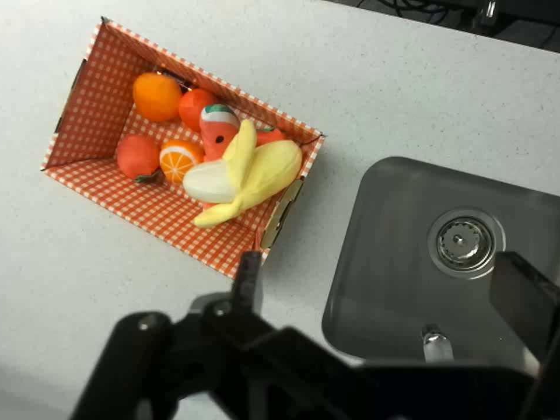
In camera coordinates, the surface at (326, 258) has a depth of 21 inches.
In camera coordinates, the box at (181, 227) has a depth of 19 inches.
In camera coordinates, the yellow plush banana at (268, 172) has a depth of 17 inches.
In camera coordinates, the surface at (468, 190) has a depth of 20 inches.
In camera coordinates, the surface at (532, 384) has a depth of 3 inches.
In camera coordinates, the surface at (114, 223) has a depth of 23 inches.
